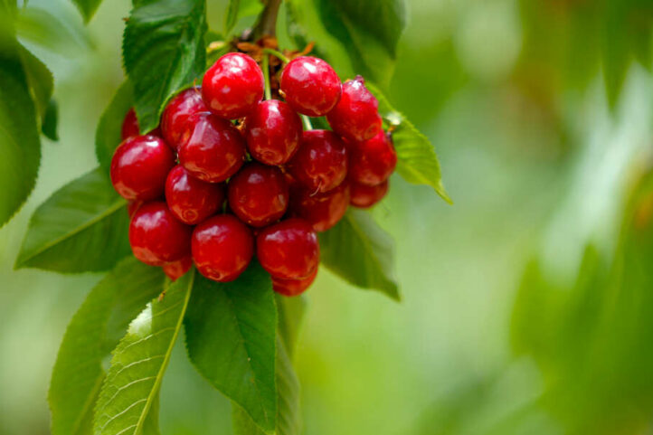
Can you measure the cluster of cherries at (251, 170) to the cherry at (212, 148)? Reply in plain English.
It comes to 1.8 cm.
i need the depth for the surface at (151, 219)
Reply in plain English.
I'd say 36.4 cm.
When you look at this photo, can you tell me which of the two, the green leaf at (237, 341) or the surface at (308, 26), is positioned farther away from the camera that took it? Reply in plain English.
The surface at (308, 26) is further.
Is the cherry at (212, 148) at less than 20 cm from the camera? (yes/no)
no
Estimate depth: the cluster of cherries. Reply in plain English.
Roughly 35.9 cm from the viewpoint.
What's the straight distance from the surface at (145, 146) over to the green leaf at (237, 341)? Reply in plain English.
My estimate is 7.6 cm.
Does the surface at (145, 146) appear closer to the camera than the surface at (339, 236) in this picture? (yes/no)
yes
